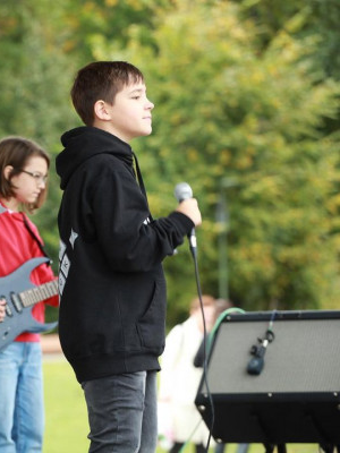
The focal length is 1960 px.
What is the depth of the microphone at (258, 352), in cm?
938.8
